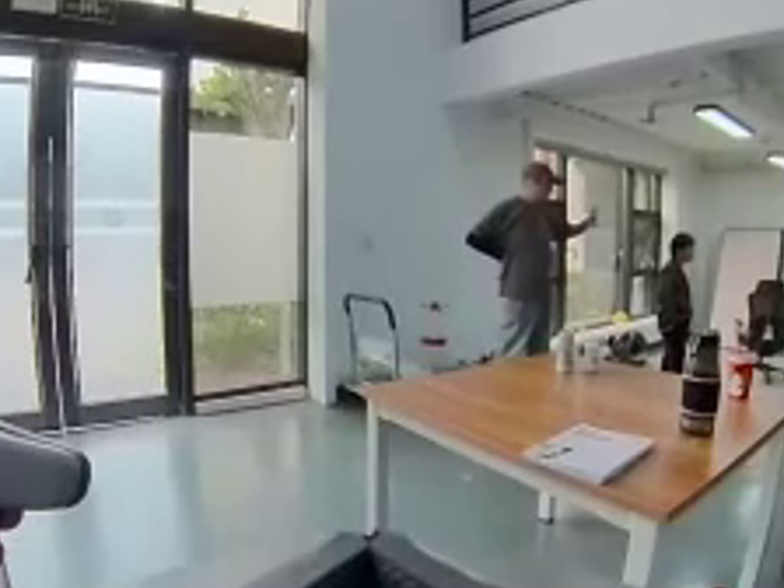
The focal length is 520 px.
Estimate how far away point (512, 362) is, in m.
1.989
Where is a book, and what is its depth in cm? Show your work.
Location: (589, 453)
Edges: (538, 445), (635, 465)
Span in pixels = √((635 − 538)² + (465 − 445)²) = 99 px
True span ≈ 20.8 cm
Depth = focal length × true span ÷ span in pixels = 520 × 20.8 ÷ 99 = 109.3 cm
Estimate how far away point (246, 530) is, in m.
2.109
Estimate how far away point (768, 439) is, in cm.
113.9
